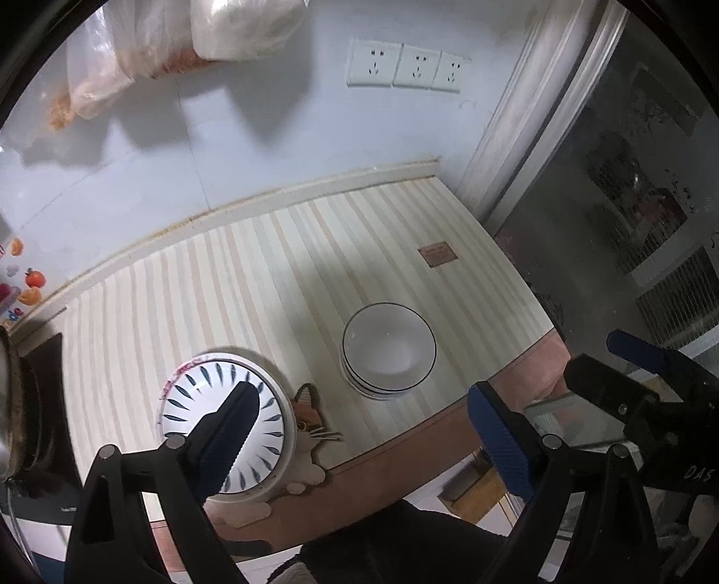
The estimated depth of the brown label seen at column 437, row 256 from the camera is 529 millimeters.
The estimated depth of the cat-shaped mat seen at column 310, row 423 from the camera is 347 millimeters.
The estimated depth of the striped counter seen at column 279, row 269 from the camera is 462 millimeters.
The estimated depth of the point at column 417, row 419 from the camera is 369 millimeters.
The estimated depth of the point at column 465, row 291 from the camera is 498 millimeters.
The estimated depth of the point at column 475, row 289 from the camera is 503 millimeters.
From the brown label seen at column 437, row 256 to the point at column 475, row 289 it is 100 millimeters.
